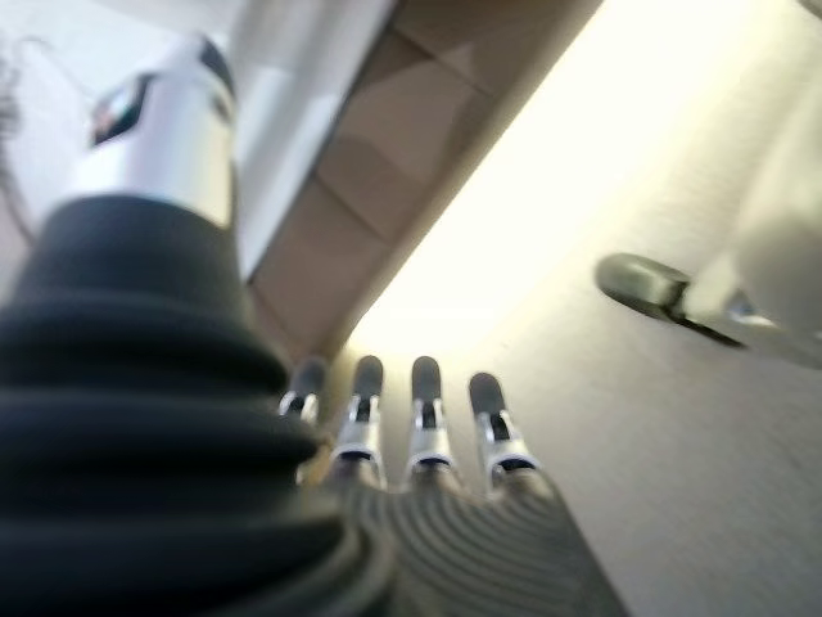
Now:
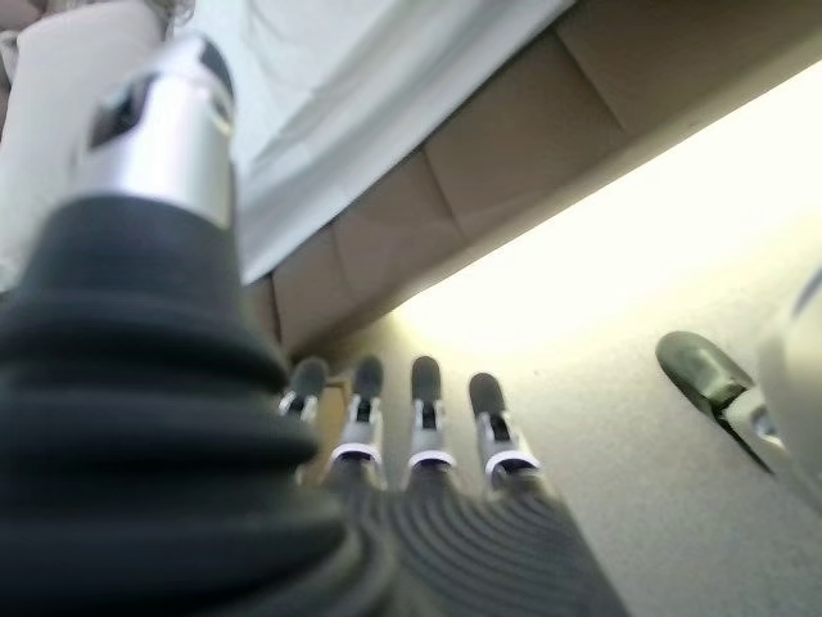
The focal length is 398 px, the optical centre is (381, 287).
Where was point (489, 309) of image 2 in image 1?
[438, 304]
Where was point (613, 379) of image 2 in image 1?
[572, 322]
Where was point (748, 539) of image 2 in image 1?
[746, 415]
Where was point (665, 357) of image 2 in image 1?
[605, 284]
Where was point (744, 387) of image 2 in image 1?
[683, 282]
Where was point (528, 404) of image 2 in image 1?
[510, 377]
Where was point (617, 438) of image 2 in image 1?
[598, 375]
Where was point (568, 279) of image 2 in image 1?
[495, 248]
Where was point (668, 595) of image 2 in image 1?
[706, 502]
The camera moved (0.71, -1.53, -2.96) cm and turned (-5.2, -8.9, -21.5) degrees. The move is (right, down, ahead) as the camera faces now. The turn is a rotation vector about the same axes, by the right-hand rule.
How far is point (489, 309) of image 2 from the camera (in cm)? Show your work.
Same point in image 1: (438, 304)
Lens distortion: small
With the camera's turn undone = (438, 304) rotated by (5.2, 8.9, 21.5) degrees = (498, 301)
Shift in x = 498 − 489 = 9 px, too small to triangulate
Estimated depth ≈ 69.2 cm
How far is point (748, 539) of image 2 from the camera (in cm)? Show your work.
Same point in image 1: (746, 415)
Lens distortion: too large to triangulate
Estimated depth ≈ 49.3 cm
